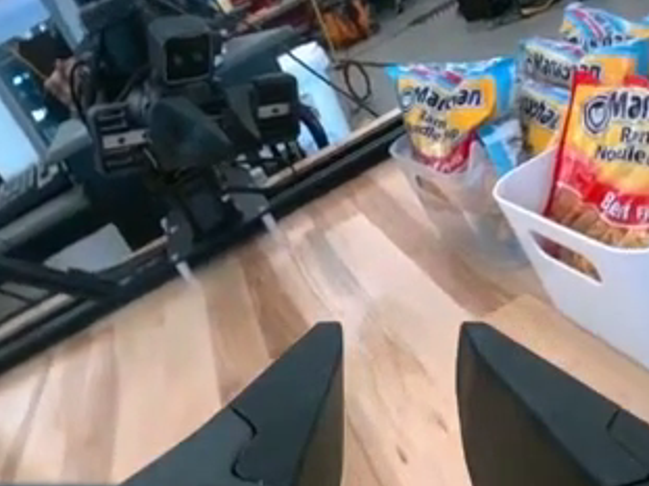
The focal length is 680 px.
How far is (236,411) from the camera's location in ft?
0.245

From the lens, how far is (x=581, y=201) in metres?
0.347

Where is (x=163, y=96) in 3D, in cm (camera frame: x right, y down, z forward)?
(-13.2, -12.0, 55.6)

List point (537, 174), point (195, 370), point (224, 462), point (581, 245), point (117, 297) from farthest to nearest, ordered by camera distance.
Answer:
point (117, 297) → point (195, 370) → point (537, 174) → point (581, 245) → point (224, 462)

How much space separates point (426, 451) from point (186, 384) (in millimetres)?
210

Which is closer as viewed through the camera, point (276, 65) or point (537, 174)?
point (537, 174)

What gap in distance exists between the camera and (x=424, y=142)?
1.533 ft

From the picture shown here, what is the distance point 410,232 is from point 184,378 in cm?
20.2

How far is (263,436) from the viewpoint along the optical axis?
0.068 metres

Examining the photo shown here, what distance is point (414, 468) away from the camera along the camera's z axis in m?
0.320

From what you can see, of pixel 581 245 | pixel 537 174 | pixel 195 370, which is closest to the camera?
pixel 581 245

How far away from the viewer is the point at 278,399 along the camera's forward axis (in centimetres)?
7.7

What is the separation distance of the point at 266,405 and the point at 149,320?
55.2 centimetres

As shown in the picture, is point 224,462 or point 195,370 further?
point 195,370

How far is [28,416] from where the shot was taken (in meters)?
0.548

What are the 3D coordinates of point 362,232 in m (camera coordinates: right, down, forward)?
(0.032, -0.009, 0.566)

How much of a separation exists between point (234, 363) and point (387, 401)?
142mm

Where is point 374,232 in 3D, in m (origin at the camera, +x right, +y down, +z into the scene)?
(0.041, -0.009, 0.556)

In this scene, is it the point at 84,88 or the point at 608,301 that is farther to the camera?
the point at 84,88

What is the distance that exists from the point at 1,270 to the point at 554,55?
0.587 m

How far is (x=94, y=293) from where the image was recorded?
68.4cm

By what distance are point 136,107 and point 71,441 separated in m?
0.264

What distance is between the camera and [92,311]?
670mm
